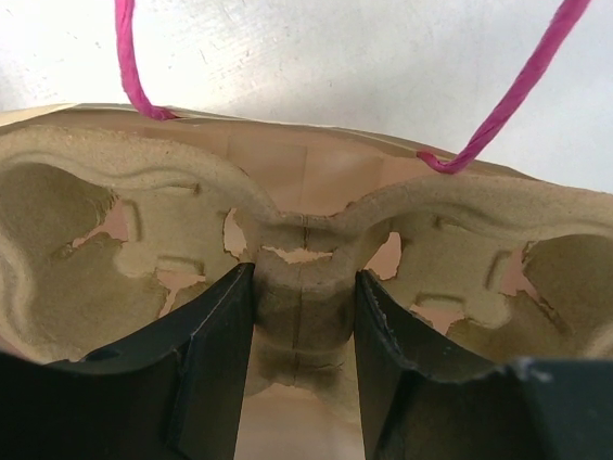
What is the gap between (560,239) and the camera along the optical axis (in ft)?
0.437

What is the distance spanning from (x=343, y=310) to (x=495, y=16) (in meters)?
0.340

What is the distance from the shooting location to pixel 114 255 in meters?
0.159

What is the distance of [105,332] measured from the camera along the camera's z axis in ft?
0.513

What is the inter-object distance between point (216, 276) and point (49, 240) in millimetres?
56

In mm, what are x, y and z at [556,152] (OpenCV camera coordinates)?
(240, -75, 401)

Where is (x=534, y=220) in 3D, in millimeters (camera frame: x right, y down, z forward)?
(58, -2, 106)

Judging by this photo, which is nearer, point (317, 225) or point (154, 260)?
point (317, 225)

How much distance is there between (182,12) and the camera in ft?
1.093

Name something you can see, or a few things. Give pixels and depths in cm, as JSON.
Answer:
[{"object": "brown pulp cup carrier", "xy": [71, 255], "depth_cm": 15.0}]

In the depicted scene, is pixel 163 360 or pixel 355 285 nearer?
pixel 163 360

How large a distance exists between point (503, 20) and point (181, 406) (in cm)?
40.4

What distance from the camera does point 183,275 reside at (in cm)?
16.1

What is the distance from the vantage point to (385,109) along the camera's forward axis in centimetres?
37.2

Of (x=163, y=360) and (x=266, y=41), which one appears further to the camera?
(x=266, y=41)

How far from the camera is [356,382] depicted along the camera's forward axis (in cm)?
15.1

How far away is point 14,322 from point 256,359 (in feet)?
0.261

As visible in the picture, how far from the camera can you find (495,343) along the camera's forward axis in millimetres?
158
